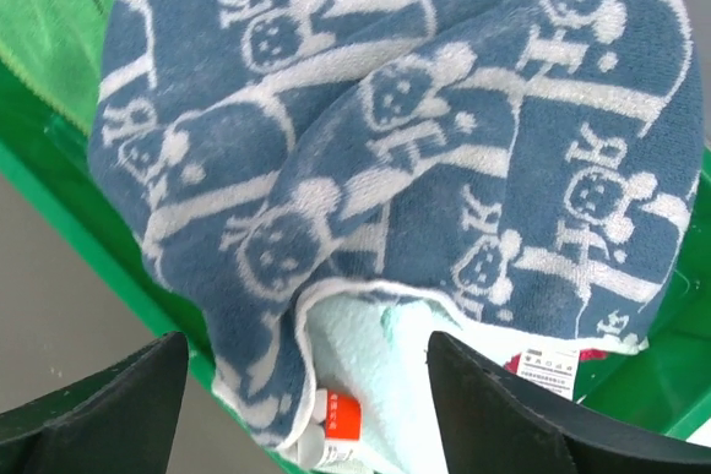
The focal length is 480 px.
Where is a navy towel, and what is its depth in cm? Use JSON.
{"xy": [417, 125], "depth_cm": 15.8}
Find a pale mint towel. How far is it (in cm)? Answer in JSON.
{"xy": [417, 382], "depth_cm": 19.8}
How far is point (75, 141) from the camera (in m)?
0.287
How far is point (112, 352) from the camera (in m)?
0.291
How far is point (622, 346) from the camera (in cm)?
24.7
